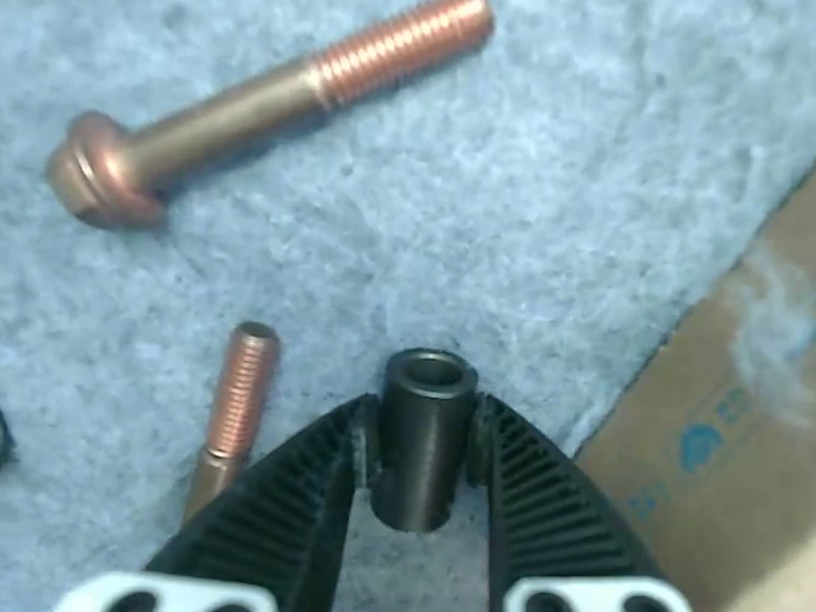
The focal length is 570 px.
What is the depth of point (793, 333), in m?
0.09
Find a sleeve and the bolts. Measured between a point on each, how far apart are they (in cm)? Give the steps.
Sleeve: at (422, 446), depth ≈ 11.0 cm
Bolts: at (262, 109), depth ≈ 9.3 cm
Offset across the image ≈ 6.4 cm
Depth offset = 11.0 - 9.3 = 1.7 cm
Total distance = √(offset across the image² + depth offset²) = √(6.4² + 1.7²) = 6.6 cm
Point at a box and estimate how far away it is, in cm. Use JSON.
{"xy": [727, 422], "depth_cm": 8.9}
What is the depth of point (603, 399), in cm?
12.2
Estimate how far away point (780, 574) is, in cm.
7.0
